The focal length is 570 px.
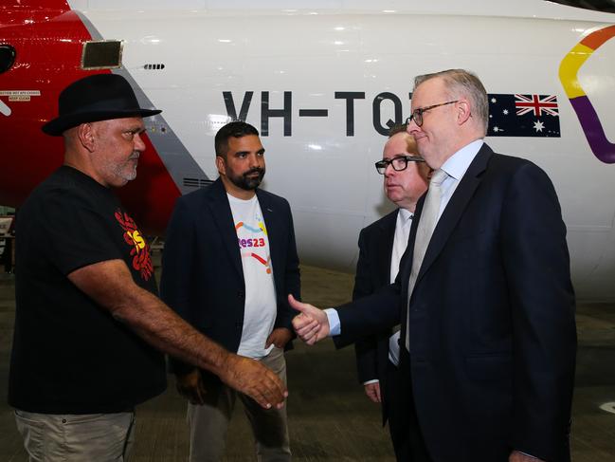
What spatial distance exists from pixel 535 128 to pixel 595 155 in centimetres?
46

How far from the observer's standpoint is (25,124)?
12.3ft

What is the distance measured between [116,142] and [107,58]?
203 cm

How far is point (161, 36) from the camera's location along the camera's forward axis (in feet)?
12.7

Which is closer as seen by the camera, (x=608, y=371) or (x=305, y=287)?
(x=608, y=371)

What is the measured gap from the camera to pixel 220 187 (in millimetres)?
2984

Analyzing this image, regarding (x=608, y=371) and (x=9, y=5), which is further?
(x=608, y=371)

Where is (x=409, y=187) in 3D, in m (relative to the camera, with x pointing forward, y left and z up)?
(2.75, -0.49, 0.21)

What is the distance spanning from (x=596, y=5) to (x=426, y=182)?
2775mm

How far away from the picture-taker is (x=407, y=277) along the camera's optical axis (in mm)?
2096

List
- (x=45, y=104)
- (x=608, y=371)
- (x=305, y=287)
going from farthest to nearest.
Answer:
(x=305, y=287) → (x=608, y=371) → (x=45, y=104)

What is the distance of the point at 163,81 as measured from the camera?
378 cm

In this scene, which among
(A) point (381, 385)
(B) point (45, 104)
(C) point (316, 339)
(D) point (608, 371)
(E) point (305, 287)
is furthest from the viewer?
(E) point (305, 287)

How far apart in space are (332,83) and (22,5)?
2283 mm

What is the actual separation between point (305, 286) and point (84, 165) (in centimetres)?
1052

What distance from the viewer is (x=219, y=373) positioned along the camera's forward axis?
1.84 metres

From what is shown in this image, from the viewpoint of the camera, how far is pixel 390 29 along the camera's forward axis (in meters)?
3.94

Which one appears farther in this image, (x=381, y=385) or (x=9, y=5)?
(x=9, y=5)

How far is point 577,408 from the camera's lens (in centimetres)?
456

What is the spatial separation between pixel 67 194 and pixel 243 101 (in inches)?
81.3

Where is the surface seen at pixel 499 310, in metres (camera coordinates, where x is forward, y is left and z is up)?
(1.75, -0.59, -0.24)

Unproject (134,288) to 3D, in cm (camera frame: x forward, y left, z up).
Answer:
(179, 54, -18)

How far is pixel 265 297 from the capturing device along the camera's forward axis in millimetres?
2914
